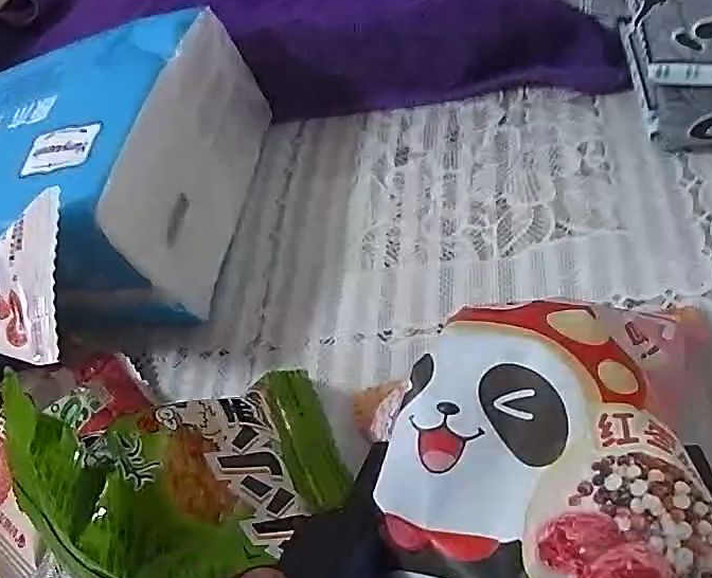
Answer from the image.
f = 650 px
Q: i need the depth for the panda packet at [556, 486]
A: 3.0 inches.
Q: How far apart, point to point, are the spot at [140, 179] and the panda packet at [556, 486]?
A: 5.0 inches.
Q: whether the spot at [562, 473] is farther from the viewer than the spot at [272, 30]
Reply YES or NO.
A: NO.
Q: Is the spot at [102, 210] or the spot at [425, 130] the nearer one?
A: The spot at [102, 210].
